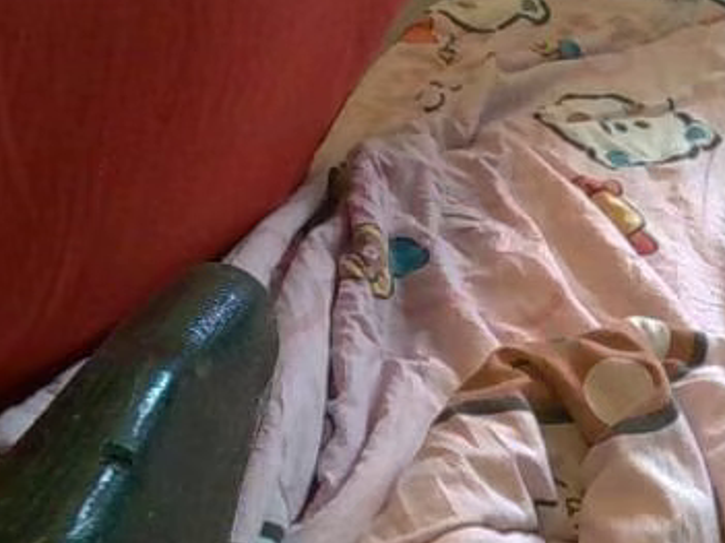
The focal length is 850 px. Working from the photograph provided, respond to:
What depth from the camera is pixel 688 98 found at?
3.157 ft

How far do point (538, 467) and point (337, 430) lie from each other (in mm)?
127

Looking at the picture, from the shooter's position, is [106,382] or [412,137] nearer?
[106,382]

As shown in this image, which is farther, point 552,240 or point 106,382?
point 552,240

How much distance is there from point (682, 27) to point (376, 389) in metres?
0.822

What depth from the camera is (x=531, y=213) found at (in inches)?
28.88

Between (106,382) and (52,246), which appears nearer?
(106,382)

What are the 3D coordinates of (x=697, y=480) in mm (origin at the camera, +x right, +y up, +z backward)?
(177, -111, -423)

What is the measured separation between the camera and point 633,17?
3.656 ft

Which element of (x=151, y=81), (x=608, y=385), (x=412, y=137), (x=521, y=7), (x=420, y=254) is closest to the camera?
(x=151, y=81)

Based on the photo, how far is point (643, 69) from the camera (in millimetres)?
1009

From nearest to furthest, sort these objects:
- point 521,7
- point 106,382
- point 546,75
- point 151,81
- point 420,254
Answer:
point 106,382 → point 151,81 → point 420,254 → point 546,75 → point 521,7

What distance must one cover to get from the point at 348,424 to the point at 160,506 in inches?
17.31

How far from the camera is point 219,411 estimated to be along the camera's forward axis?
8.7 centimetres

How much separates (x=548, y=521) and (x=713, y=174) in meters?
0.525

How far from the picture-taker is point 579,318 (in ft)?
1.961

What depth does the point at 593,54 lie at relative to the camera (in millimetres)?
1038

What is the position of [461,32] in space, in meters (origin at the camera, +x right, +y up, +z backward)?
(0.131, 0.314, -1.098)

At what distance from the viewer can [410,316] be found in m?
0.619

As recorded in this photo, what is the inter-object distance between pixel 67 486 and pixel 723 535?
0.423 metres

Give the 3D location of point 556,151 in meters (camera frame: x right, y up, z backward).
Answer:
(0.197, 0.122, -0.836)

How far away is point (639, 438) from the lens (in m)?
0.428

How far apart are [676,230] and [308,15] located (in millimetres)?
414
